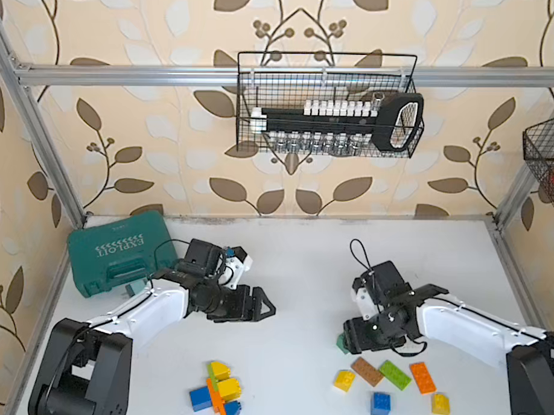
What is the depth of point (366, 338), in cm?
84.5
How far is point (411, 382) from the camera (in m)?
0.929
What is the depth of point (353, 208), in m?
1.235
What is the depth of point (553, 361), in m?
0.531
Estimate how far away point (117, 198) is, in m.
1.212
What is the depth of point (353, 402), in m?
0.905
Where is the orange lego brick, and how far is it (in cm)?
(219, 403), 87.4 cm
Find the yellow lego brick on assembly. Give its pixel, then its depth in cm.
(230, 389), 89.6 cm
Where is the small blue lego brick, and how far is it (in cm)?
(201, 399), 88.7 cm
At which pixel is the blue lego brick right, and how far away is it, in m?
(379, 402), 0.868 m
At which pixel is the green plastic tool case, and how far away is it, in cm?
(106, 257), 108.9 cm
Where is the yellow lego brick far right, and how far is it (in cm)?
(440, 403), 87.2 cm
